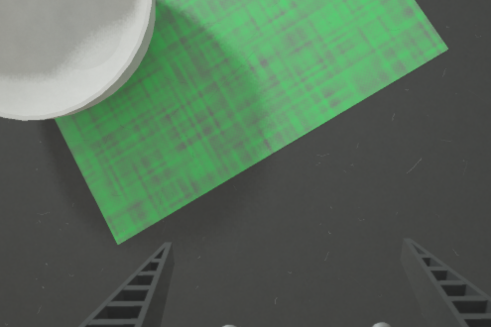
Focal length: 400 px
How far across, left or right, is pixel x=294, y=118 from the jaws? (Unit: m) Just the number. Use signs: + is right.

+0.019

For alignment with the bowl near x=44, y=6, what lateral step should the arm take? (Unit: m) Just the number. Positive means right.

-0.190

Distance from the end of the fingers to pixel x=211, y=215, please. (Unit: m) Just the number.

0.176

